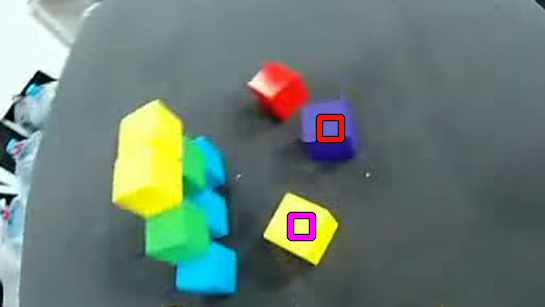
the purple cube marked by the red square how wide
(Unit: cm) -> about 3.5 cm
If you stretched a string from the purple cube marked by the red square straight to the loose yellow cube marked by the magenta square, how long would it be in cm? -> about 6.7 cm
